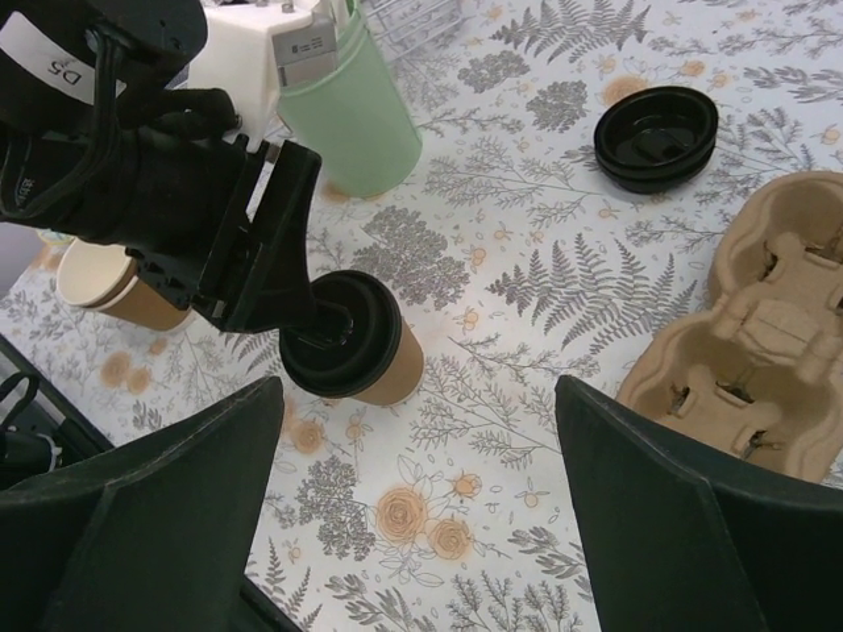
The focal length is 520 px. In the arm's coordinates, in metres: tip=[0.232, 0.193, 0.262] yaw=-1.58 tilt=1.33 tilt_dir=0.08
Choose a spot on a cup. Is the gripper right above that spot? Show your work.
Cup: at (376, 368)
Going straight down, the gripper lands at: (539, 493)
Offset right in the picture ≈ -0.084 m
Offset up in the picture ≈ 0.068 m
Picture right, in the arm's axes = (cos(yaw), sin(yaw)) = (cos(-1.58), sin(-1.58)) = (-0.009, -1.000)
Picture up, in the arm's axes = (-sin(yaw), cos(yaw)) = (1.000, -0.009)
Move = offset right × picture right + offset up × picture up = -0.084 × (-0.009, -1.000) + 0.068 × (1.000, -0.009) = (0.069, 0.083) m
New position = tip + move = (0.232, 0.193) + (0.069, 0.083) = (0.301, 0.276) m
Length of the move = √(0.069² + 0.083²) = 0.108 m
Lined up (within 0.02 m)? 0.108 ≥ 0.02, so no
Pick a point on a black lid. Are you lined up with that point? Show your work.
Black lid: at (656, 134)
Going straight down, the gripper lands at: (539, 493)
Offset right in the picture ≈ 0.122 m
Offset up in the picture ≈ 0.267 m
Picture right, in the arm's axes = (cos(yaw), sin(yaw)) = (cos(-1.58), sin(-1.58)) = (-0.009, -1.000)
Picture up, in the arm's axes = (-sin(yaw), cos(yaw)) = (1.000, -0.009)
Move = offset right × picture right + offset up × picture up = 0.122 × (-0.009, -1.000) + 0.267 × (1.000, -0.009) = (0.266, -0.124) m
New position = tip + move = (0.232, 0.193) + (0.266, -0.124) = (0.498, 0.069) m
Length of the move = √(0.266² + (-0.124)²) = 0.293 m
Lined up (within 0.02 m)? 0.293 ≥ 0.02, so no
